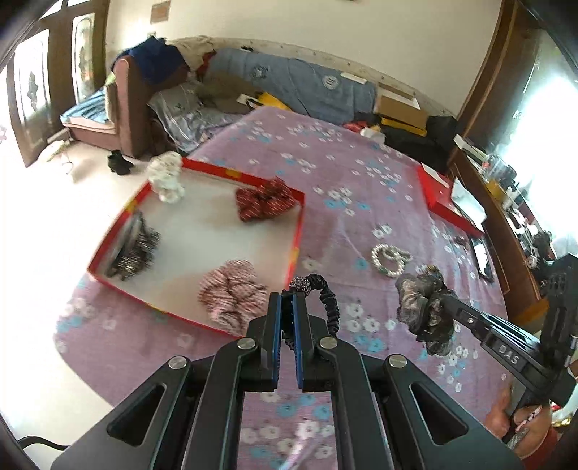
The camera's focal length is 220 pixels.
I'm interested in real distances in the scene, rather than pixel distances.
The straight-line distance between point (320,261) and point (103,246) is 12.9 inches.
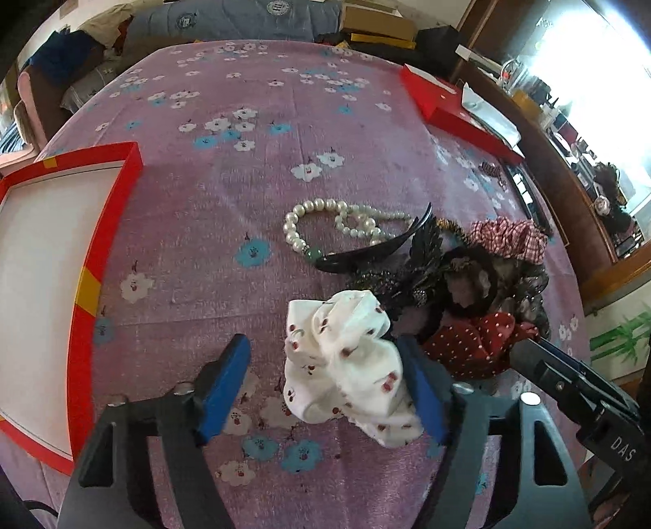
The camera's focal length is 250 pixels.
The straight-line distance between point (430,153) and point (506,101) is 24.9 inches.
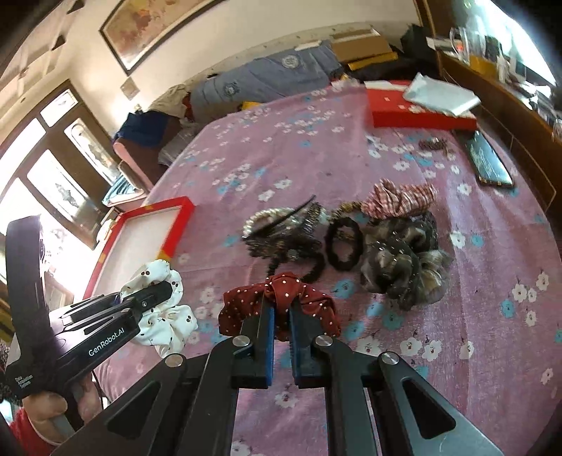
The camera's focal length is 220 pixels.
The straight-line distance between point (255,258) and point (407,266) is 7.2 inches.
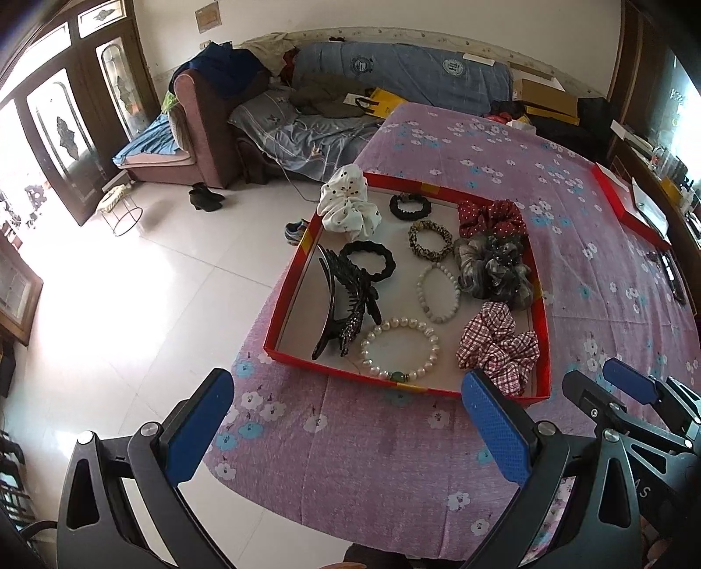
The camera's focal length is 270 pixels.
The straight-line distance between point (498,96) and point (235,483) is 73.5 inches.
